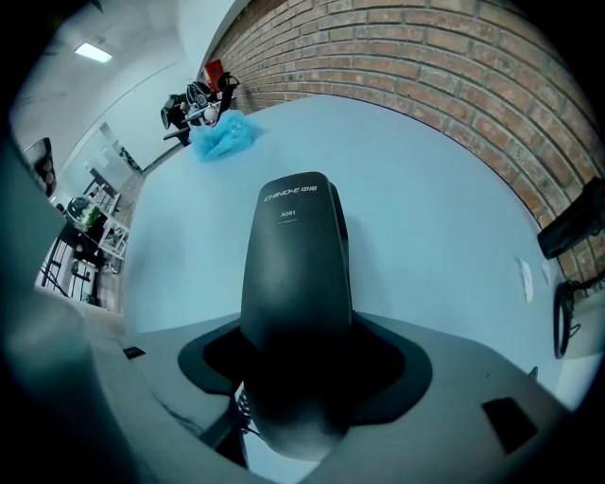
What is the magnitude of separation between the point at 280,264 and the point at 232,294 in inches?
2.52

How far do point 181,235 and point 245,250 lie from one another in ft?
0.36

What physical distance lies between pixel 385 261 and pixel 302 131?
11.51 inches

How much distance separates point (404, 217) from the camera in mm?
131

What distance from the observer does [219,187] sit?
19.4cm

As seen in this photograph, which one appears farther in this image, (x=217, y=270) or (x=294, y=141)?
(x=294, y=141)

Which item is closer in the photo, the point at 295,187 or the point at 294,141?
the point at 295,187

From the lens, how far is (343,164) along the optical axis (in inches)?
7.22

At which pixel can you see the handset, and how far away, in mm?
[294, 266], 88 mm

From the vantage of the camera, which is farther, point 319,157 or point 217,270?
point 319,157

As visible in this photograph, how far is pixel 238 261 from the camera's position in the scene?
13.1 cm

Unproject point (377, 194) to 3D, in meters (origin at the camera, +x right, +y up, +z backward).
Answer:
(0.088, 0.054, -0.150)

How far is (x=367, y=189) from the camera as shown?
15.5cm

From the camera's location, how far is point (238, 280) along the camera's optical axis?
0.12 metres

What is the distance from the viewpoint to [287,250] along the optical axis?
0.305 feet

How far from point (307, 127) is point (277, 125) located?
3.47 inches

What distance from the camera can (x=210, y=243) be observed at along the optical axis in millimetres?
146

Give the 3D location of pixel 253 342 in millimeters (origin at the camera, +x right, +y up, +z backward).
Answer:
(-30, -63, -75)
